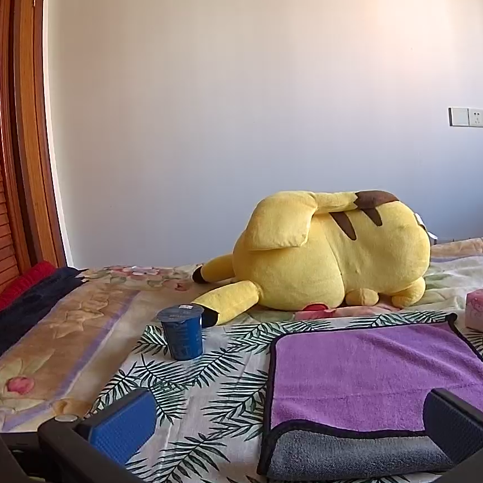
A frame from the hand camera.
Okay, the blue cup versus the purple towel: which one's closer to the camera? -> Looks like the purple towel.
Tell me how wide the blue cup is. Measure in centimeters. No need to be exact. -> 5 centimeters
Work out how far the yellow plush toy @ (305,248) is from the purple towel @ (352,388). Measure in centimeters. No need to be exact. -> It comes to 33 centimeters.
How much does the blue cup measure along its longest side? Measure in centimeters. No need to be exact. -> Best guess, 8 centimeters.
